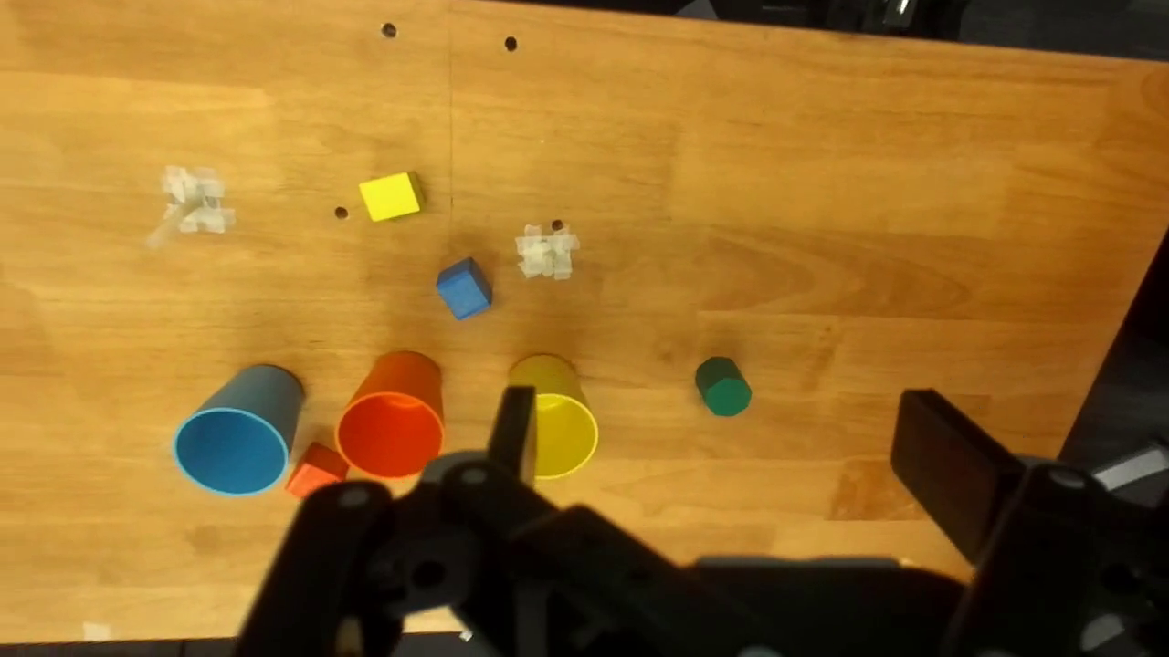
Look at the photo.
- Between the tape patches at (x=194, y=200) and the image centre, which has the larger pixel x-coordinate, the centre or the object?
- the centre
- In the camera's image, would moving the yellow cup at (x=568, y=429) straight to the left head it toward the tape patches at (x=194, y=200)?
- yes
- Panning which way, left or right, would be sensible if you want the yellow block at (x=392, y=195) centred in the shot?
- left
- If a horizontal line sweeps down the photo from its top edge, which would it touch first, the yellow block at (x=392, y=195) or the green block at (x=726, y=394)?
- the yellow block
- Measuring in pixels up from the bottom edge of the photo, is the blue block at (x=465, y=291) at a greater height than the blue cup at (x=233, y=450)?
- yes
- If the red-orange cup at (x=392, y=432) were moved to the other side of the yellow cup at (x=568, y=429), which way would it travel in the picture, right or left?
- right
